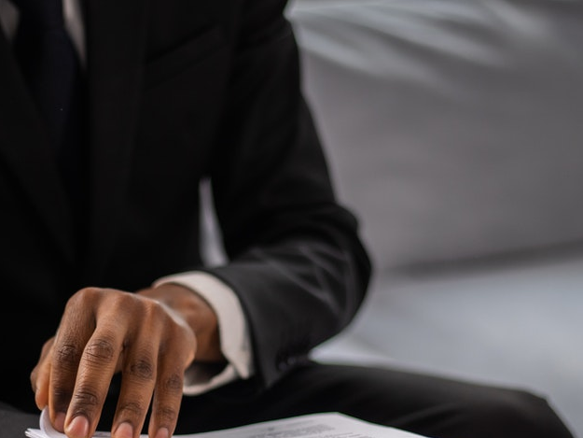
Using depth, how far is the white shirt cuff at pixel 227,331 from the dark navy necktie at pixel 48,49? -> Straight line: 0.26 m.
